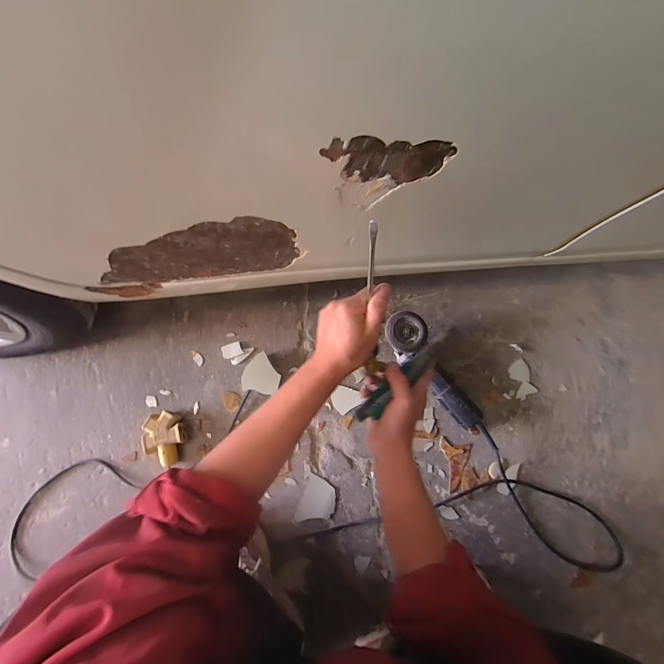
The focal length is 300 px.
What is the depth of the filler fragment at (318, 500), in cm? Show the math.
Opposite edges: (310, 472), (310, 520)
True span: about 10.0 cm
Span in pixels = 520 - 472 = 48 px
Depth = focal length * true span / span in pixels = 300 * 10.0 / 48 = 62.5 cm
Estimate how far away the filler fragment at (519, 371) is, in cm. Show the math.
Opposite edges: (519, 358), (519, 382)
True span: about 5.6 cm
Span in pixels = 382 - 358 = 24 px
Depth = focal length * true span / span in pixels = 300 * 5.6 / 24 = 70.0 cm
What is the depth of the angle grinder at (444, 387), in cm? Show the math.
Opposite edges: (405, 310), (495, 451)
True span: about 36.7 cm
Span in pixels = sqrt((495 - 405)^2 + (451 - 310)^2) = 167 px
Depth = focal length * true span / span in pixels = 300 * 36.7 / 167 = 65.9 cm
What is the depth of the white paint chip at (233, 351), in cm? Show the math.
Opposite edges: (222, 354), (241, 346)
True span: about 5.1 cm
Span in pixels = sqrt((241 - 222)^2 + (354 - 346)^2) = 21 px
Depth = focal length * true span / span in pixels = 300 * 5.1 / 21 = 72.9 cm
